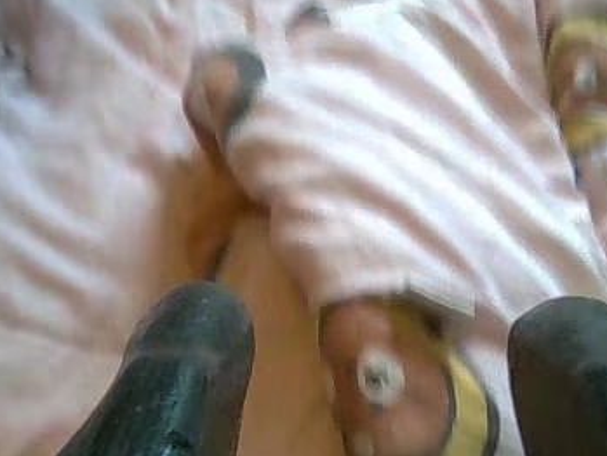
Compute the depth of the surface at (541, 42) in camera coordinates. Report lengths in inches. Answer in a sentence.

The camera sees the surface at (541, 42) at a depth of 13.6 in.

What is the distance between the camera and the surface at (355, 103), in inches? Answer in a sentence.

From the viewpoint of this photo, the surface at (355, 103) is 10.7 in away.

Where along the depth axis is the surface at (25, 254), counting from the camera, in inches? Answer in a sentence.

The distance between the lens and the surface at (25, 254) is 11.7 in.

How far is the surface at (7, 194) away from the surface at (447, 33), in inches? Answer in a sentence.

The surface at (7, 194) and the surface at (447, 33) sit about 8.4 in from each other.

